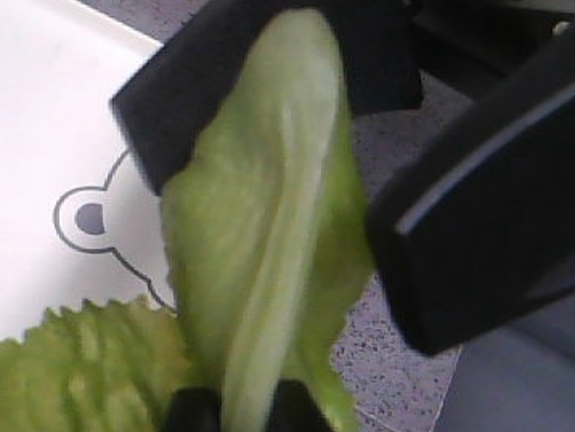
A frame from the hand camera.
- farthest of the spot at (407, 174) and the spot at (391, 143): The spot at (391, 143)
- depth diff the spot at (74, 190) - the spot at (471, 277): 26 cm
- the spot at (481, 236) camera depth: 10 cm
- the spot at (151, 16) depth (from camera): 44 cm
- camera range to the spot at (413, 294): 10 cm
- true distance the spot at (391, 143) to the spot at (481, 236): 34 cm
